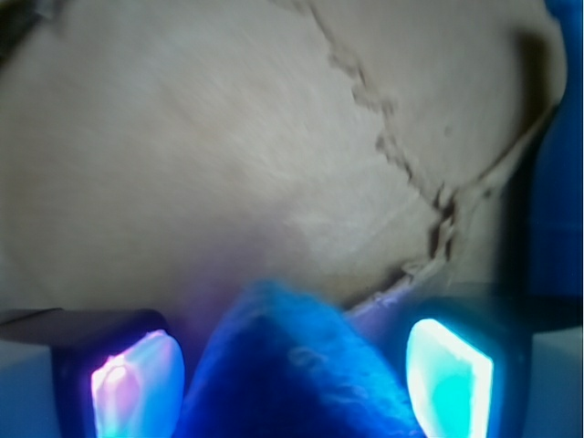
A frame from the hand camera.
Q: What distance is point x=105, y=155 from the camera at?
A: 69 millimetres
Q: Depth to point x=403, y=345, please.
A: 72 millimetres
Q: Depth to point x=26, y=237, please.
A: 70 millimetres
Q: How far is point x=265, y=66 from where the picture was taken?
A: 70 millimetres
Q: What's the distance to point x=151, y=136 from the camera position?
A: 70 millimetres
